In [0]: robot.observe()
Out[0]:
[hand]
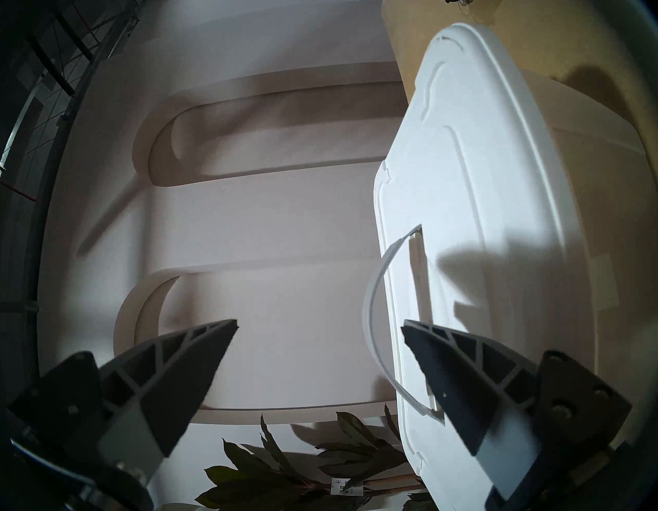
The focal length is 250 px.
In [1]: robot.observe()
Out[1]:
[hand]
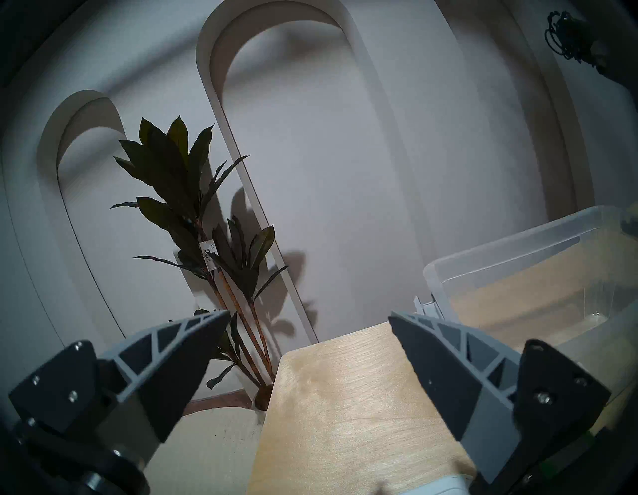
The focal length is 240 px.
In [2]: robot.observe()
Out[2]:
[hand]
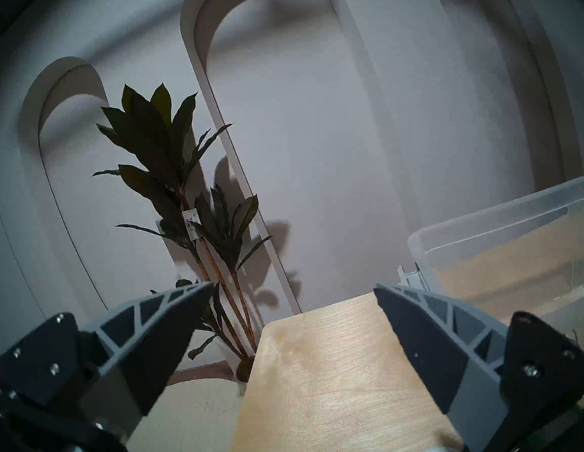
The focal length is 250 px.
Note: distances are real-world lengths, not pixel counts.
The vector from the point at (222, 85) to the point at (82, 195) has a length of 1.13 metres.
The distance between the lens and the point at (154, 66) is 1.07 metres.
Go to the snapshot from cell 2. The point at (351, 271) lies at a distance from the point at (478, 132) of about 1.03 metres.
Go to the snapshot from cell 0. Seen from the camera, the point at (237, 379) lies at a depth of 1.33 metres.
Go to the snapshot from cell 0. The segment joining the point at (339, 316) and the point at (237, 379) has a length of 0.68 metres.
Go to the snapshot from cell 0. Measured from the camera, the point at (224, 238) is 1.32 metres away.
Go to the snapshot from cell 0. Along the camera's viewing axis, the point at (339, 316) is 1.40 metres out.
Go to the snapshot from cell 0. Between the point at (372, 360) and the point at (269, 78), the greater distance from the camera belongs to the point at (269, 78).
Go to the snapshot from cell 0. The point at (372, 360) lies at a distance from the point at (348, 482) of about 0.60 metres.
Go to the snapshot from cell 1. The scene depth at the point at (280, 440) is 0.31 metres.
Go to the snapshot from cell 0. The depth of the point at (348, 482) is 0.86 metres.
